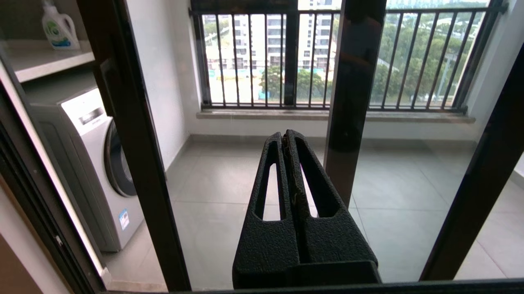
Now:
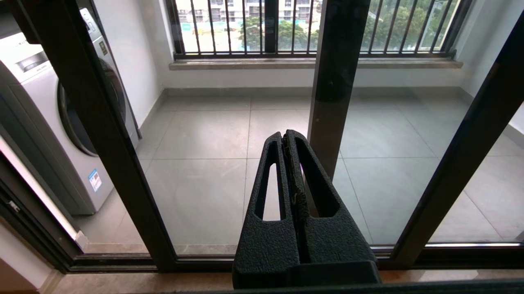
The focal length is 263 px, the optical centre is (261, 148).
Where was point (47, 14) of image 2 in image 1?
[121, 88]
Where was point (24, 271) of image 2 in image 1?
out of view
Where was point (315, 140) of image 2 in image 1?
hidden
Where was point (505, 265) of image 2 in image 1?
out of view
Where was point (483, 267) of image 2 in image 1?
out of view
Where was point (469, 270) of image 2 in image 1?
out of view
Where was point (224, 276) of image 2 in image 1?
out of view
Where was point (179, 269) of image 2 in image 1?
out of view
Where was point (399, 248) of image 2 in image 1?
out of view
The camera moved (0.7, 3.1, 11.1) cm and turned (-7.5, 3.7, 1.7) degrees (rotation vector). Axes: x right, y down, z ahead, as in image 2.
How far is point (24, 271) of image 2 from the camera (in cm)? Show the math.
Match in image 1: out of view, so can't triangulate
Estimated depth: about 91.1 cm
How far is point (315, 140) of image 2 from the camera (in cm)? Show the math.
Match in image 1: hidden, so can't triangulate
Estimated depth: about 68.5 cm
